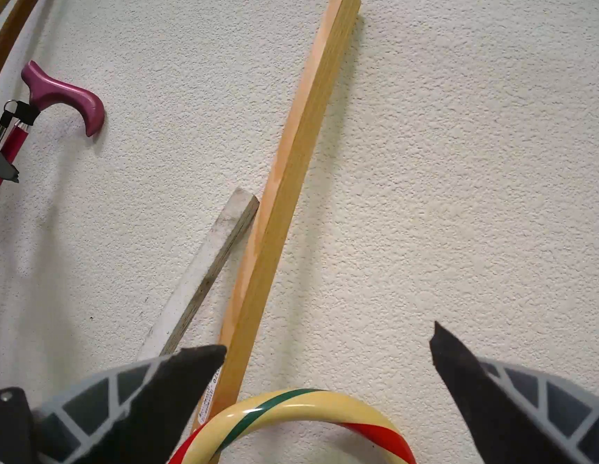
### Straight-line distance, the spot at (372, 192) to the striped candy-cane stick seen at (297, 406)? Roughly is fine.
Looks like 17 cm.

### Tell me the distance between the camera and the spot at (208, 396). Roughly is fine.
Depth: 23 cm.

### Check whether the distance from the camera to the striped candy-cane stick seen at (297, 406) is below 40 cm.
yes

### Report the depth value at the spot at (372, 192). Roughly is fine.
Roughly 27 cm.

